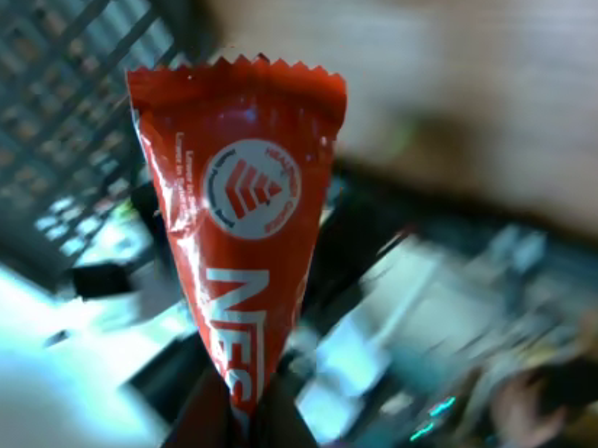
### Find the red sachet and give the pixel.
(246, 231)

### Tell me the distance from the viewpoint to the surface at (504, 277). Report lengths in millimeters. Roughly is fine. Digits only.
504

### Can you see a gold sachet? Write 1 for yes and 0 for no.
0

